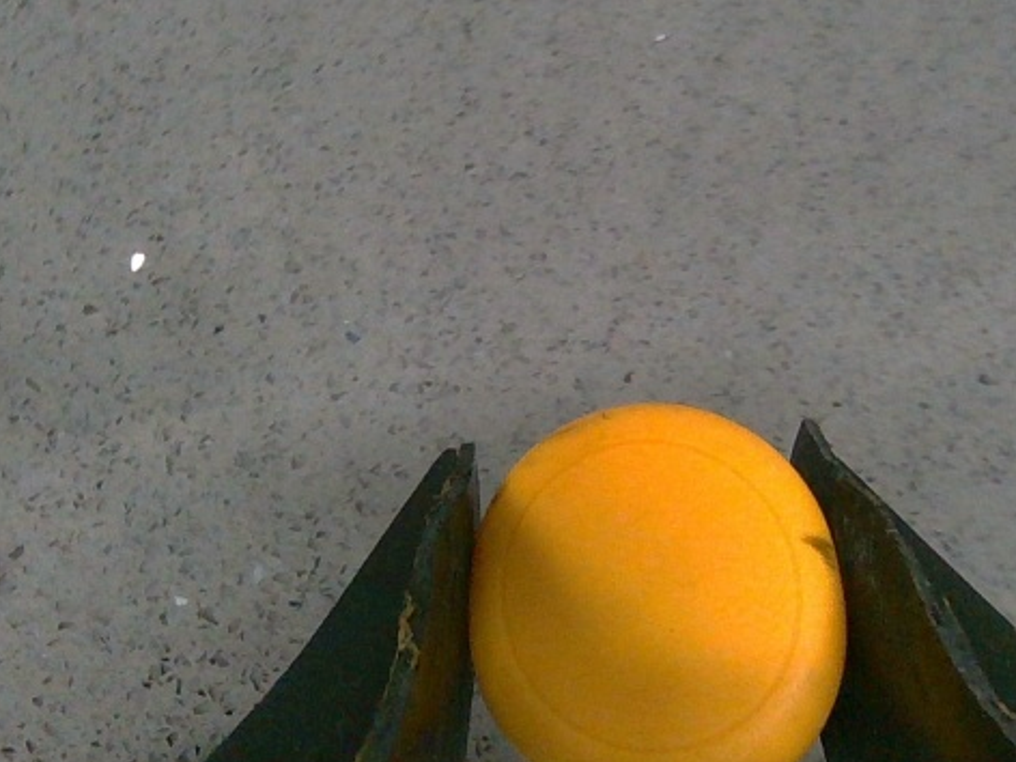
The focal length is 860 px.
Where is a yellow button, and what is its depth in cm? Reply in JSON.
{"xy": [659, 595], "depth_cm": 7.8}
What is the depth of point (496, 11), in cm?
28.9
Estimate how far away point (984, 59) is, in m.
0.31
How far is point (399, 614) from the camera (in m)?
0.07
